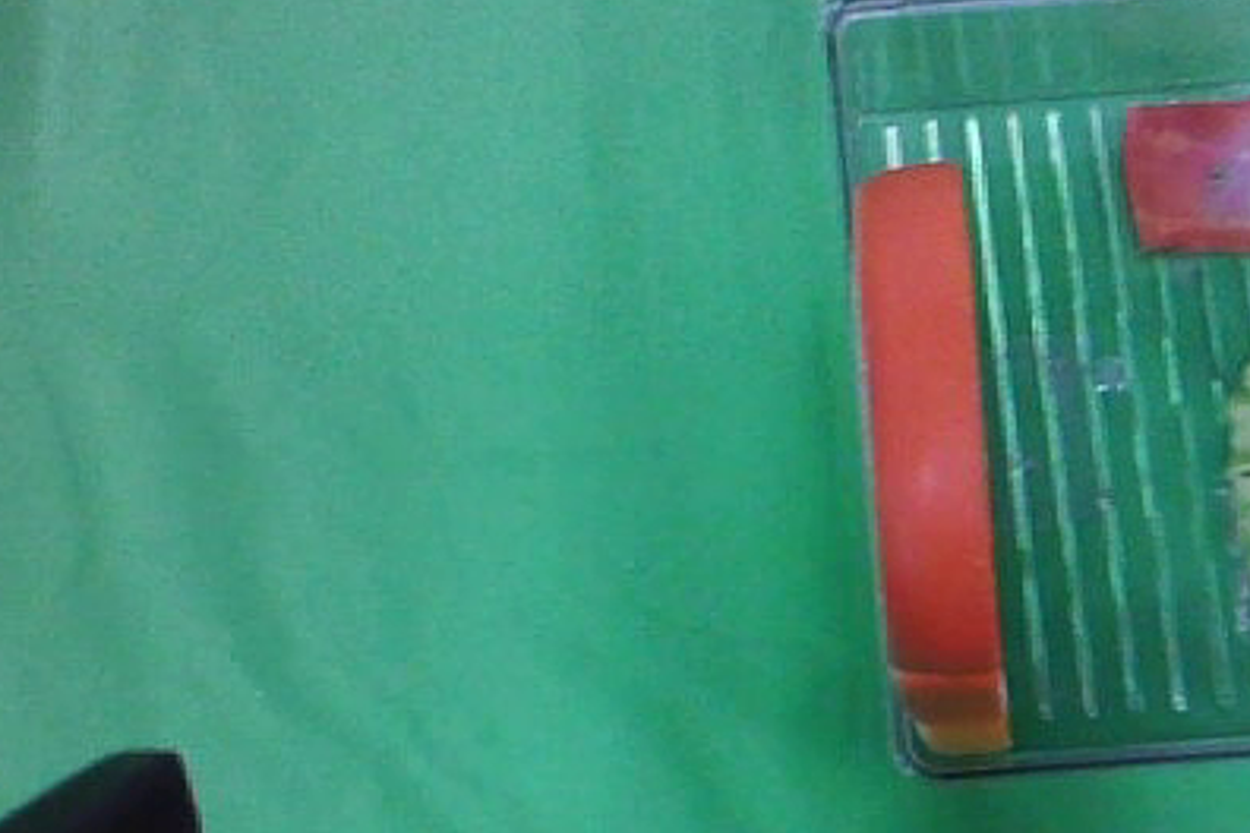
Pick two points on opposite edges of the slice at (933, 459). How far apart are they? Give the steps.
Physical size ≈ 1.9 cm
Edge pixels: (871, 465), (981, 456)
Apparent size = √((981 − 871)² + (465 − 456)²) = 110 px
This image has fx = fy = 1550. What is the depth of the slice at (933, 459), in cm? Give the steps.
Distance from the camera = focal length × physical size ÷ apparent size = 1550 × 1.9 ÷ 110 = 26.8 cm
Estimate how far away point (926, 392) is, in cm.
26.6
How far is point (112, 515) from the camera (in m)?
0.391
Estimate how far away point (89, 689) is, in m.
0.379
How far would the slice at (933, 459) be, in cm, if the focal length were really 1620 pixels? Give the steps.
Distance from the camera = focal length × physical size ÷ apparent size = 1620 × 1.9 ÷ 110 = 28.0 cm
